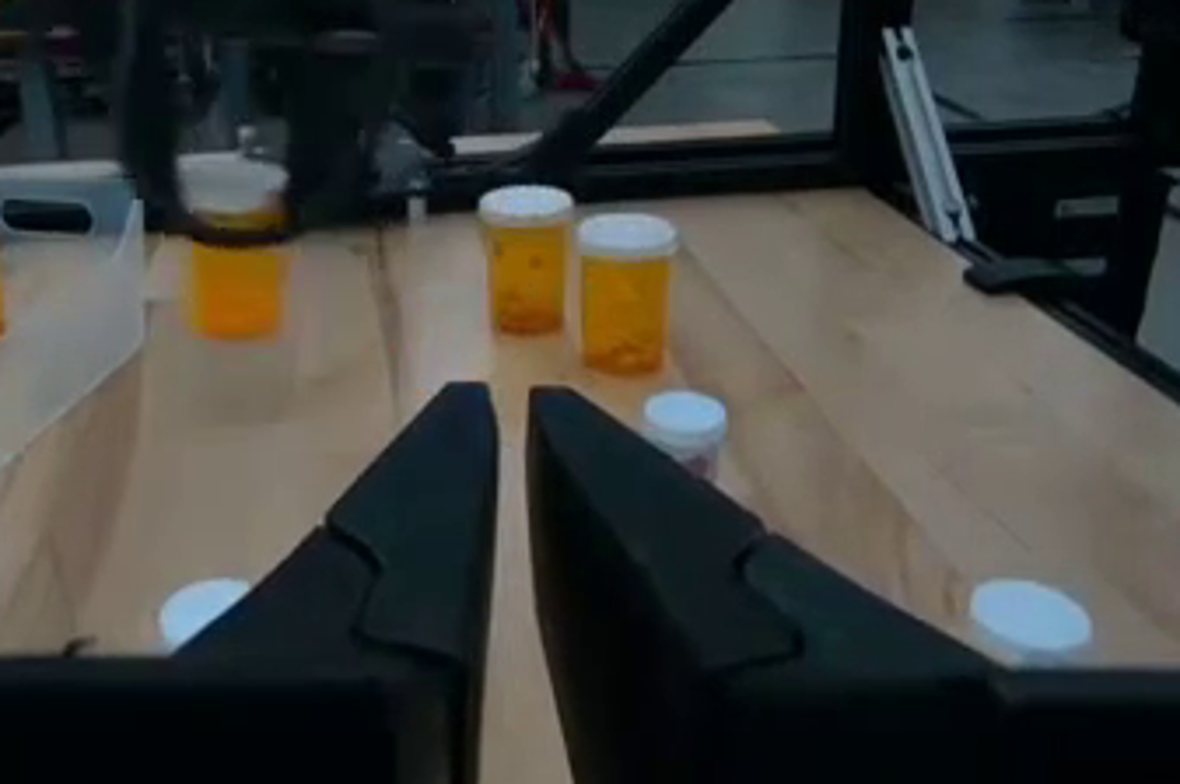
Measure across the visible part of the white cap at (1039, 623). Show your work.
Actual size ≈ 2.8 cm
Endpoints: (975, 623), (1090, 623)
Size in the image = 1090 - 975 = 115 px
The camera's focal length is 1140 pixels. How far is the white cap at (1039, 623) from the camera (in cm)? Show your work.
Depth = focal length · actual size / size in the image = 1140 · 2.8 / 115 = 27.8 cm
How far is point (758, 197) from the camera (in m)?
0.768
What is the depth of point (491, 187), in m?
0.770
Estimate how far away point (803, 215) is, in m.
0.733
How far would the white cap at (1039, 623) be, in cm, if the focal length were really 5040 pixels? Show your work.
Depth = focal length · actual size / size in the image = 5040 · 2.8 / 115 = 122.7 cm
